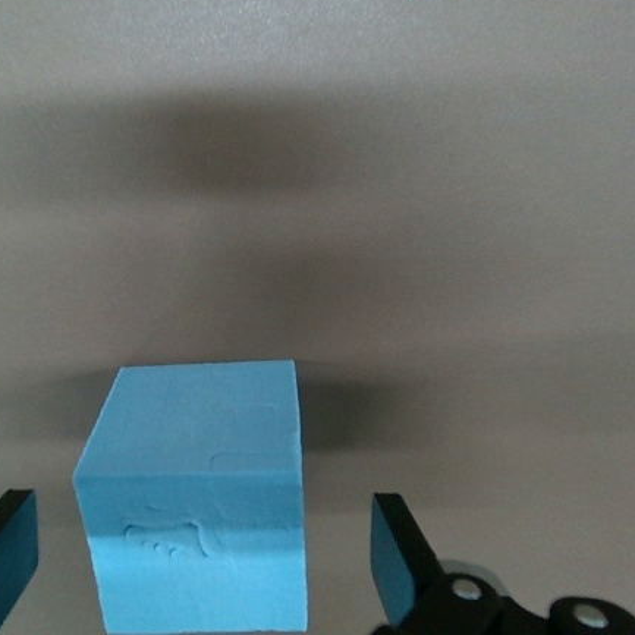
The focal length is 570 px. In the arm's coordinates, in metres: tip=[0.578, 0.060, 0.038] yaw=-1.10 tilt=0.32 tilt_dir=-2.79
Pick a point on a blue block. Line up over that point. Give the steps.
Blue block: pixel (194, 511)
Where the gripper would land: (206, 504)
Gap right in the picture ≈ -0.001 m
Gap up in the picture ≈ 0.016 m
Picture right, in the arm's axes = (cos(yaw), sin(yaw)) = (cos(-1.10), sin(-1.10)) = (0.454, -0.891)
Picture up, in the arm's axes = (-sin(yaw), cos(yaw)) = (0.891, 0.454)
Move = gap right · picture right + gap up · picture up = -0.001 · (0.454, -0.891) + 0.016 · (0.891, 0.454) = (0.014, 0.008) m
New position = tip + move = (0.578, 0.060) + (0.014, 0.008) = (0.592, 0.068) m
Length of the move = √(0.014² + 0.008²) = 0.016 m
Lined up before moving (within 0.02 m)? 0.016 < 0.02, so yes
